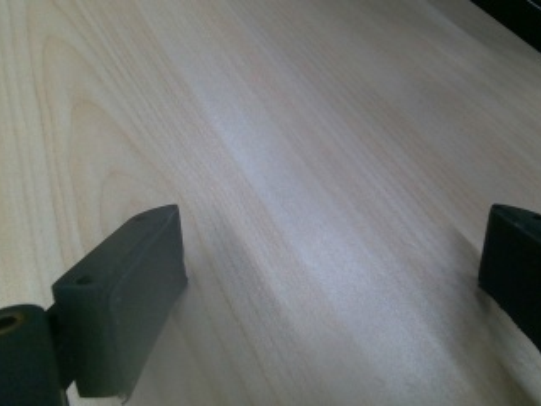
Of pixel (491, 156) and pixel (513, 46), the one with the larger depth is pixel (513, 46).
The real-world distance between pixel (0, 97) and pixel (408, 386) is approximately 169 millimetres.
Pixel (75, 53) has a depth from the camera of 155 millimetres.
